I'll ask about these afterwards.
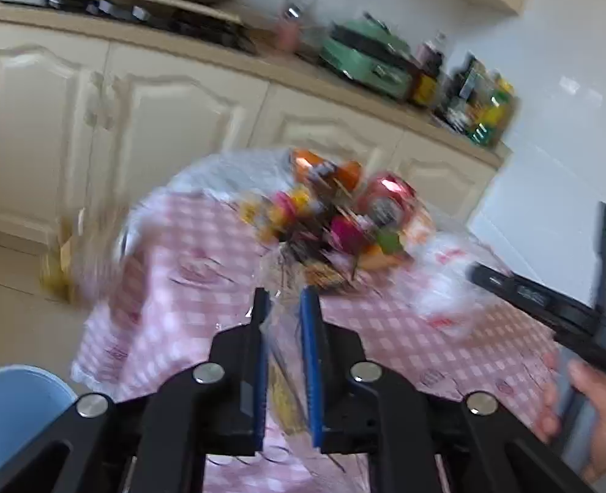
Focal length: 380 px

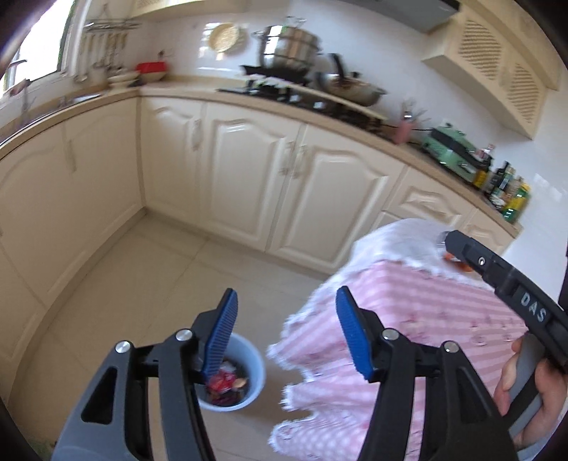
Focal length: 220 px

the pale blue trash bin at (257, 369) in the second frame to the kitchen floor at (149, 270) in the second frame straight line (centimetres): 74
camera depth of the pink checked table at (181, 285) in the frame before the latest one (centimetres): 29
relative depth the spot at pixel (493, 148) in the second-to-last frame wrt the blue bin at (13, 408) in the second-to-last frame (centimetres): 62
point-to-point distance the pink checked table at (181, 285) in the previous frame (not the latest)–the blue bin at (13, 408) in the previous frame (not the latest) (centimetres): 64
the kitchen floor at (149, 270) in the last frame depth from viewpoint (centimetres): 93
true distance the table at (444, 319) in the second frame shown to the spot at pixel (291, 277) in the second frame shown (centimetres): 94
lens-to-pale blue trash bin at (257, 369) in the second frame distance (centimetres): 55
